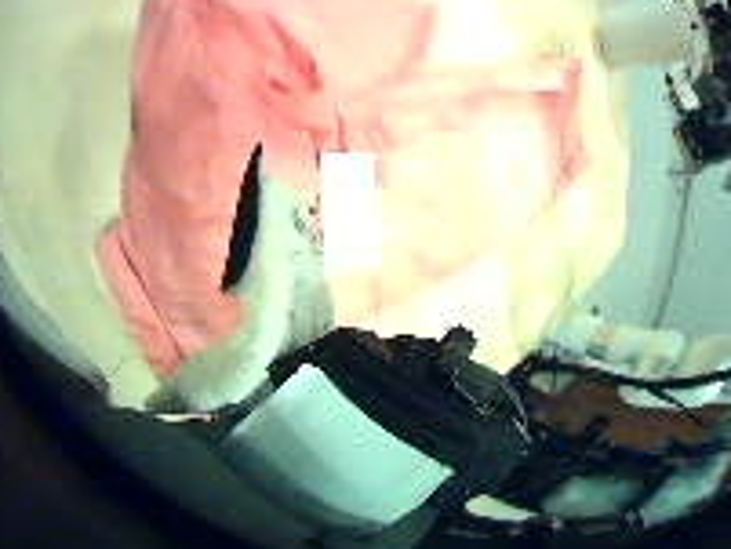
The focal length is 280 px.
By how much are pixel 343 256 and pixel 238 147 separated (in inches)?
4.25

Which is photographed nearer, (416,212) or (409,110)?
(409,110)

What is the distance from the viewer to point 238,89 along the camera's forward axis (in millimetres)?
141

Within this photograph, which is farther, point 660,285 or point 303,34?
point 660,285

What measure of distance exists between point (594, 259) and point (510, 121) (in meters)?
0.52

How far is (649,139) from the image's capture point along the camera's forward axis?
679 mm

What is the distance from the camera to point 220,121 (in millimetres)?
143

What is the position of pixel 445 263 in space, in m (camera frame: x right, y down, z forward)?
(0.076, -0.008, 0.285)

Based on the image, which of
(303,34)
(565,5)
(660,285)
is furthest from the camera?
(660,285)

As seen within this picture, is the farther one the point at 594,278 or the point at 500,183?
the point at 594,278

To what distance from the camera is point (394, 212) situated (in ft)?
0.78

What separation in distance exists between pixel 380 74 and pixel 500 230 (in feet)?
0.72

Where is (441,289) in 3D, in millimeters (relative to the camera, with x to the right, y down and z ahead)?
(84, 20, 343)

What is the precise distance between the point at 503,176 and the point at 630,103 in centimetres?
105.3

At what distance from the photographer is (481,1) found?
17.7 centimetres

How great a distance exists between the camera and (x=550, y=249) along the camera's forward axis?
436 millimetres

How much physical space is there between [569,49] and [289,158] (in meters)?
0.46

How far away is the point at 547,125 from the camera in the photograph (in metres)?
0.28

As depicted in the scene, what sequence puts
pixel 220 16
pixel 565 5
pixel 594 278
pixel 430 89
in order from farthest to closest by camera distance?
pixel 594 278 > pixel 565 5 > pixel 430 89 > pixel 220 16

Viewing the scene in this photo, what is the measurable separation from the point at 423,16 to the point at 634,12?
52.4 centimetres

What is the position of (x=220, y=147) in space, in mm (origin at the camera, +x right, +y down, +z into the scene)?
(-86, -59, 147)

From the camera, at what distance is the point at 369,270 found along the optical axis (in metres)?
0.25

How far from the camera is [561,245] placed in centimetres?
45.2
